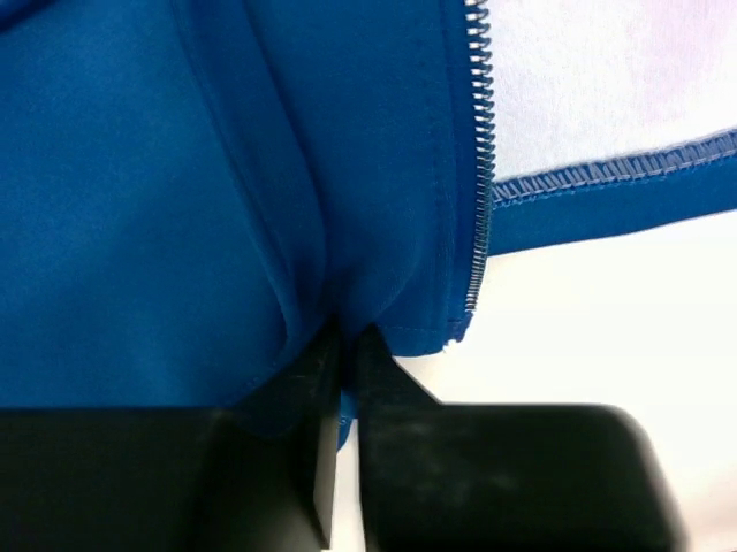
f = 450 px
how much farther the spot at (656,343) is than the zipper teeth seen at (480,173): 0.035 m
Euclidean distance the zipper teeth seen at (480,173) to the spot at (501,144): 0.009 m
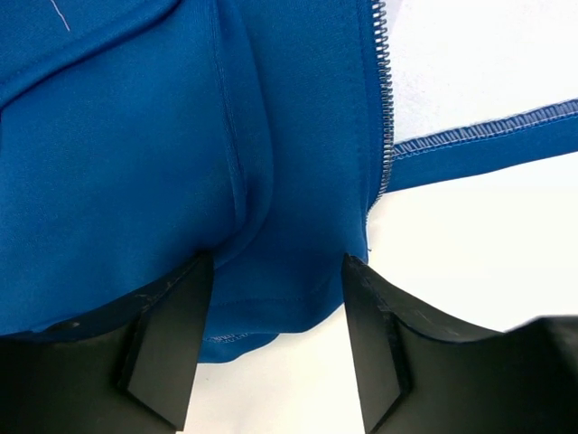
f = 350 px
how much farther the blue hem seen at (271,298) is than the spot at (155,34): 0.037 m
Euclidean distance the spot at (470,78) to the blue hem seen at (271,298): 0.130 m
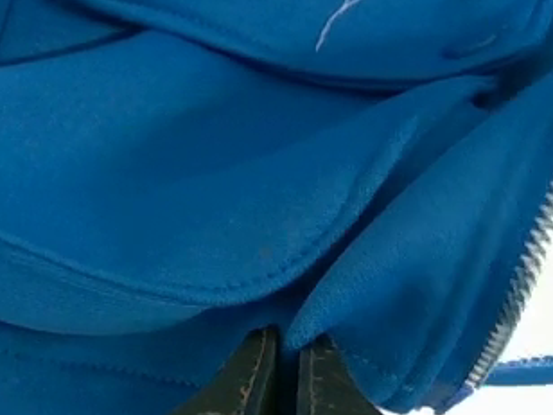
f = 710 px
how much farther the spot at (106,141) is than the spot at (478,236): 0.043 m
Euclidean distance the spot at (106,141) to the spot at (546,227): 0.112 m
